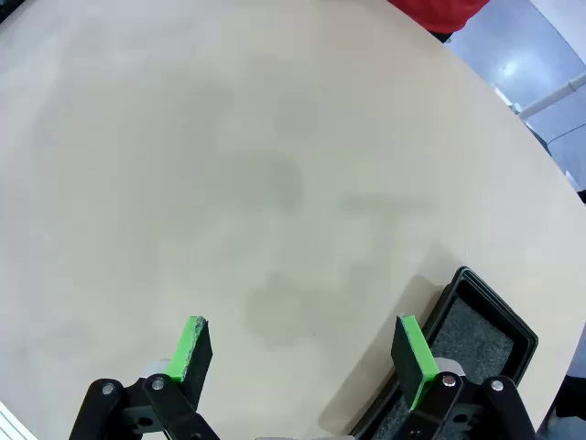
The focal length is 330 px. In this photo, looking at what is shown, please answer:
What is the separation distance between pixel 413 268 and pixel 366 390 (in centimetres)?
11.1

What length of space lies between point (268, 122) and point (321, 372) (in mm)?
208

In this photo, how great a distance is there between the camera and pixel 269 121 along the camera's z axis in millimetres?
266

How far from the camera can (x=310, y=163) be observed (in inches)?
10.47

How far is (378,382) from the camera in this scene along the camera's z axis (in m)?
0.25

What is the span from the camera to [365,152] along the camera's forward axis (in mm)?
275

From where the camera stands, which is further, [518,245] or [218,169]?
[518,245]

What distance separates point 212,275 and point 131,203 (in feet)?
0.28

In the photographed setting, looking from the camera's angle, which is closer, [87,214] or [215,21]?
[87,214]

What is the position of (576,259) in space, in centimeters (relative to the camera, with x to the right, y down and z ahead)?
(36.1, 4.1, 30.7)

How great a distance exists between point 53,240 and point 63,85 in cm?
15.0

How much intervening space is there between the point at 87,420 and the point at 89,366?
0.597 feet

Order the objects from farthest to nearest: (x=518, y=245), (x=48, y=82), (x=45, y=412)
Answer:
(x=518, y=245) > (x=48, y=82) > (x=45, y=412)

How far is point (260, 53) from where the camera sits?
0.28 metres

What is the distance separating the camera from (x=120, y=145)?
0.796 ft

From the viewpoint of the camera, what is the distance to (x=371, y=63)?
0.958 feet

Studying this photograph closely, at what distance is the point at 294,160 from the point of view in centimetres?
26.4

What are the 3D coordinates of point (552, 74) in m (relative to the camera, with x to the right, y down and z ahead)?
(1.508, -0.890, 1.332)

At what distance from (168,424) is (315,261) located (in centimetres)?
19.0

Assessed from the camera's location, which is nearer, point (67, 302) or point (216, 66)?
point (67, 302)

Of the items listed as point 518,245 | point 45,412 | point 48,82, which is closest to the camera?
point 45,412

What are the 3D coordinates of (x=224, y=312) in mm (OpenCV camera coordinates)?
(-52, 63, 238)

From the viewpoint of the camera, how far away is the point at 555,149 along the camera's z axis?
4.026 feet
